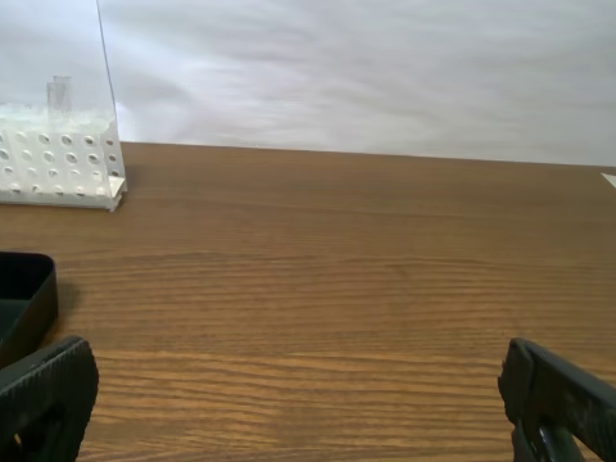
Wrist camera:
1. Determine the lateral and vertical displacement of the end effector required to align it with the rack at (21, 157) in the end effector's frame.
left: 28.7 cm, then down: 5.8 cm
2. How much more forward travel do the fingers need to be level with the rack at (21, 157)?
33.2 cm
